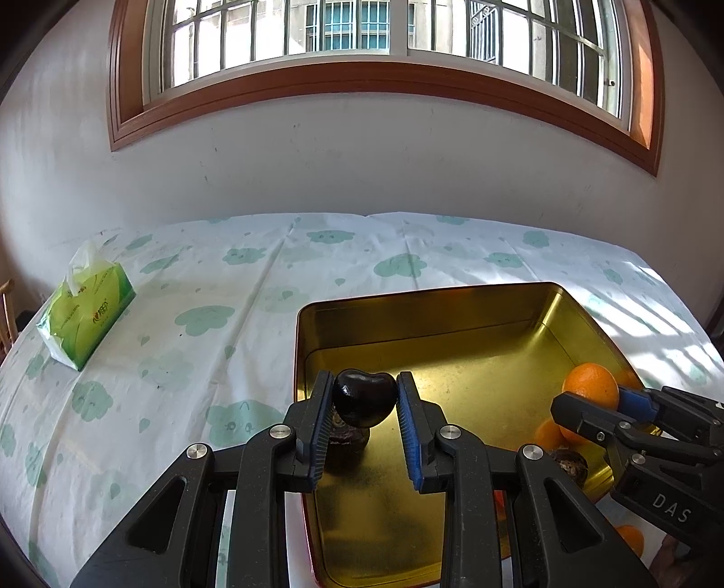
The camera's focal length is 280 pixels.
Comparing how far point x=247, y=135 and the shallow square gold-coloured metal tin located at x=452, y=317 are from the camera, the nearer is the shallow square gold-coloured metal tin located at x=452, y=317.
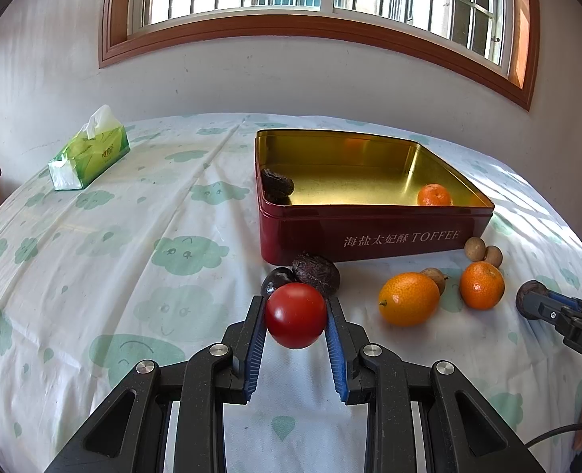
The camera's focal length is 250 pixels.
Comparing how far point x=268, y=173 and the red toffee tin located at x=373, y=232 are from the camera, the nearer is the red toffee tin located at x=373, y=232.
